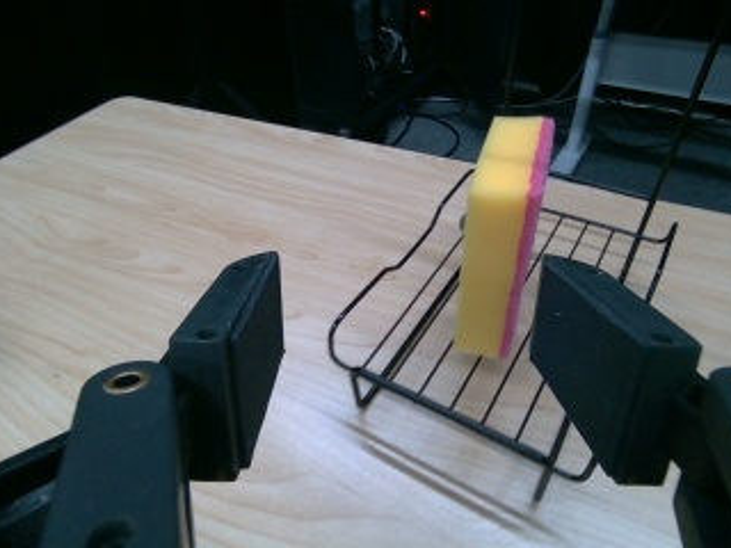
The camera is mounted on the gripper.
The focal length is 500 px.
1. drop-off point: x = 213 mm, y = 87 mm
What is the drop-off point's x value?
The drop-off point's x value is 213 mm.
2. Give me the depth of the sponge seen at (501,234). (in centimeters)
21.4 cm
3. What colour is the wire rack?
The wire rack is black.
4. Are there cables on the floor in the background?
Yes, there are cables on the floor behind the table.
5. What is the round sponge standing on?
It's rectangular, on a wire rack.
